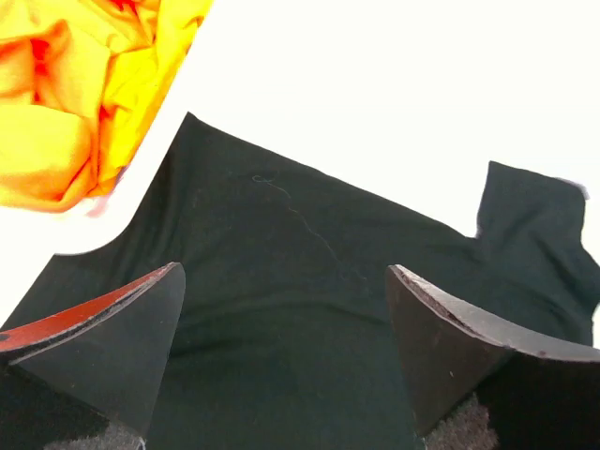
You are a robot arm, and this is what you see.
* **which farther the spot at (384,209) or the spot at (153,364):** spot at (384,209)
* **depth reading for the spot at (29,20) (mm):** 239
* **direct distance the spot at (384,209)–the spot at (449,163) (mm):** 121
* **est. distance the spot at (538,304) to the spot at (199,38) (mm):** 501
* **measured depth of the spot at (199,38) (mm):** 284
